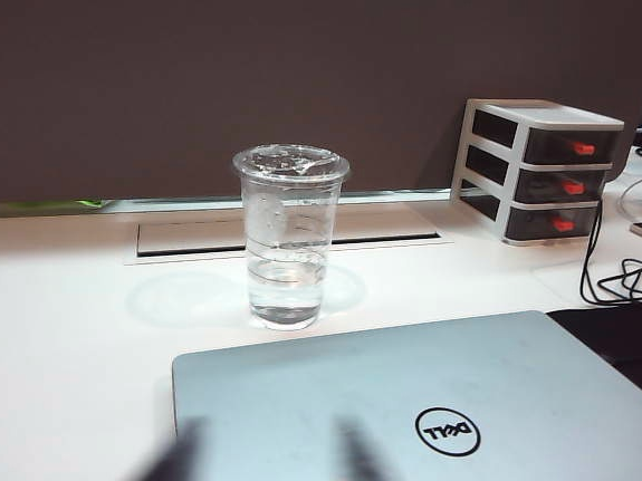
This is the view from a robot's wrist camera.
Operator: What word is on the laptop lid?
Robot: Dell
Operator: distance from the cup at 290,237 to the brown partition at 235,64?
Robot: 31.0 cm.
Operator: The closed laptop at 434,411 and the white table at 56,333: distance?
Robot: 30.5 cm.
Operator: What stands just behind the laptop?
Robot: a clear plastic cup
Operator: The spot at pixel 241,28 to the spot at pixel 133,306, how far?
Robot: 34.6 cm.
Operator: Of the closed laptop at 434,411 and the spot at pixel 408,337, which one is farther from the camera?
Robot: The spot at pixel 408,337.
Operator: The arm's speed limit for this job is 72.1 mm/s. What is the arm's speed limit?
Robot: 72.1 mm/s
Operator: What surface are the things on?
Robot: a white desk
